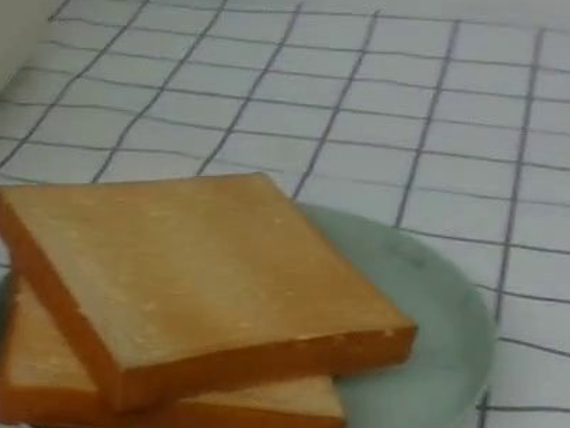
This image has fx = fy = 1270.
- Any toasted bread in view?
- Yes.
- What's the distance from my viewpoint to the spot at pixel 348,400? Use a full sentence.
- The z-distance from the camera to the spot at pixel 348,400 is 17.6 inches.
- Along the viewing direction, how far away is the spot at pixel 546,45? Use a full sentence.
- The range from the camera to the spot at pixel 546,45 is 29.7 inches.
